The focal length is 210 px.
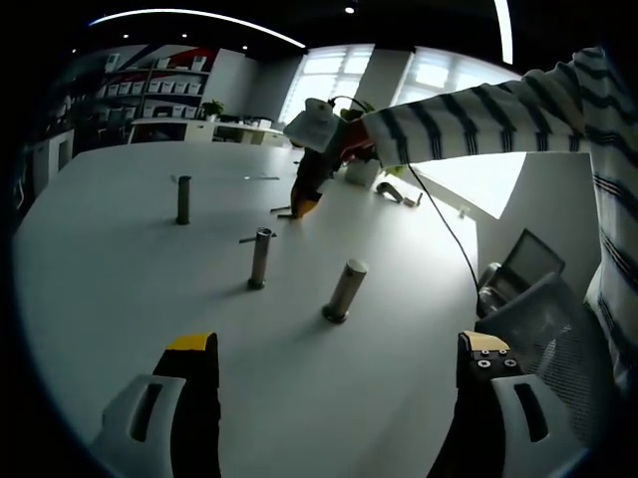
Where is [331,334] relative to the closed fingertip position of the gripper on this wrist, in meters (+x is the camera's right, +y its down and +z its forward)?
(-0.005, 0.028, 0.072)

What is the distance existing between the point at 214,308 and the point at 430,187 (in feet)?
8.120

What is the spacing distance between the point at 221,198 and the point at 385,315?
33.7 centimetres

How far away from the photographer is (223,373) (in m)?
0.116

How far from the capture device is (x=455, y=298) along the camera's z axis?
0.318 meters

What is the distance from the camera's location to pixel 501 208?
1.712 meters

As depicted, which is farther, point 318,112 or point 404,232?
point 404,232

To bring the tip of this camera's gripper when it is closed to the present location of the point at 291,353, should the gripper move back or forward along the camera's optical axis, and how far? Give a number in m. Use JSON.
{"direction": "forward", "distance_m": 0.040}

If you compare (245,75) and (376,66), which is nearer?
(376,66)

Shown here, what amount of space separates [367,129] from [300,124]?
10.0 centimetres

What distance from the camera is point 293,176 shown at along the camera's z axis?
62.9 cm

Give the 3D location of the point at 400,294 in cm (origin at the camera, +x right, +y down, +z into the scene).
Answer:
(9.5, 7.2, 28.0)

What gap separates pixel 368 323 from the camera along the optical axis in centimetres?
21.4

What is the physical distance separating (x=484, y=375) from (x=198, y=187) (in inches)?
18.78

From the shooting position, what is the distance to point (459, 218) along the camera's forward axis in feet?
3.968

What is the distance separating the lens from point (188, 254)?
0.663 ft

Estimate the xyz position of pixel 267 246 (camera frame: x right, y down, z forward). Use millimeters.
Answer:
(-59, 3, 184)

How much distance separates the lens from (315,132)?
262 mm

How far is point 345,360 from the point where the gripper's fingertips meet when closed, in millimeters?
68

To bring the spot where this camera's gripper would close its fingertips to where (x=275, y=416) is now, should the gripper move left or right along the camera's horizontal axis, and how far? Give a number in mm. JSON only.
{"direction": "left", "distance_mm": 43}

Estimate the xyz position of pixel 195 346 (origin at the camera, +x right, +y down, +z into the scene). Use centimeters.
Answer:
(-6.5, 4.9, 7.6)

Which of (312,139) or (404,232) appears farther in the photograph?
(404,232)

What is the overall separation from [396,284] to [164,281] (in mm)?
298

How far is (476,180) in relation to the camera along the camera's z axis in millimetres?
1852

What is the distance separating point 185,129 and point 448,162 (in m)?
3.223

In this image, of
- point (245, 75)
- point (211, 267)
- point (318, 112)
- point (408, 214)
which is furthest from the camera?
point (245, 75)

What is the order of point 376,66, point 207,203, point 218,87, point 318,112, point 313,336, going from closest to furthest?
point 313,336
point 318,112
point 207,203
point 376,66
point 218,87
